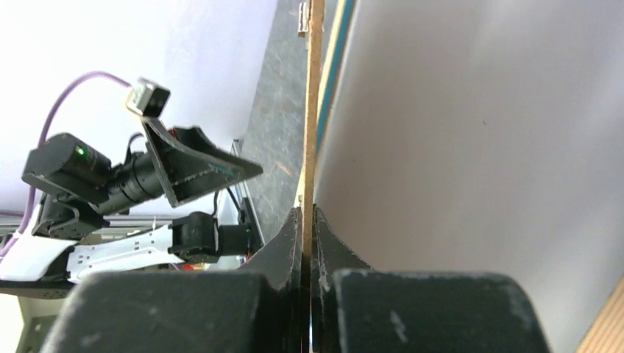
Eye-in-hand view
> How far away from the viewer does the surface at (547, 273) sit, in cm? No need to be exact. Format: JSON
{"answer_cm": 18}
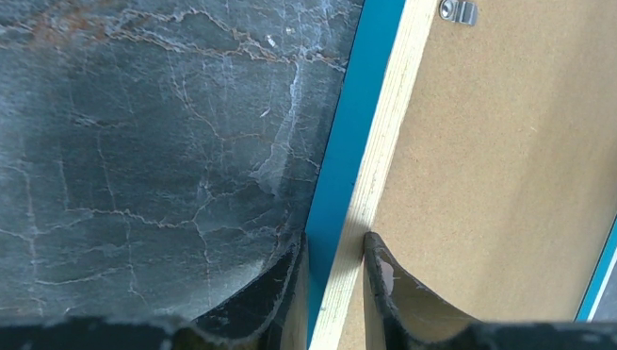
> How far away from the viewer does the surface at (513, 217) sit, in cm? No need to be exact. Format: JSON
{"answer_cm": 23}
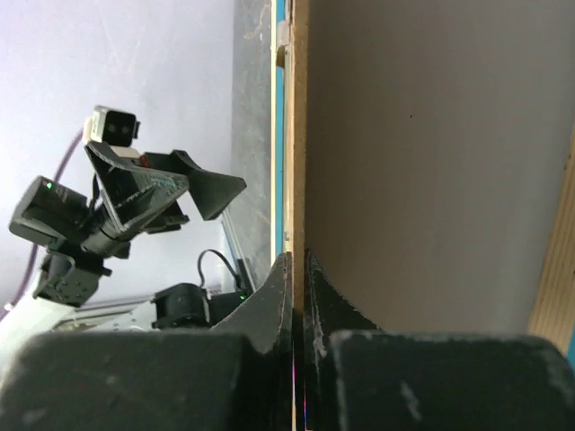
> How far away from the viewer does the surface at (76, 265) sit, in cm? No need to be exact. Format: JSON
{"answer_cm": 47}
